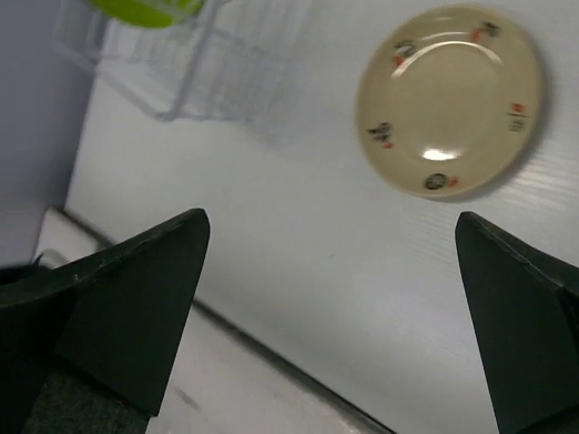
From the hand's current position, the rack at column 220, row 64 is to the left.
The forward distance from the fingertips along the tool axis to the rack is 351mm.
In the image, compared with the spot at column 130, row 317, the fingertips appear higher.
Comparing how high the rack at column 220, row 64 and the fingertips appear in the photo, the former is higher.
